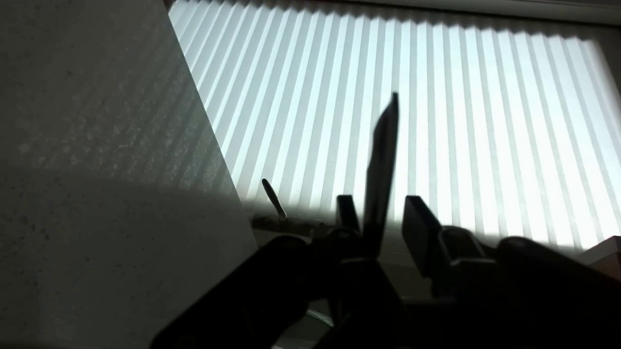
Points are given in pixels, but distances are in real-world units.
The estimated distance from point (229, 188) to point (526, 79) is 97.4 cm.
The camera sees point (416, 35) at a depth of 115.3 cm.
The z-distance from the camera to point (73, 220) is 21.2 cm.
The vector from point (73, 220) to point (243, 135) has a length of 73.9 cm.
As far as I can tell, point (243, 135) is 93.8 cm from the camera.
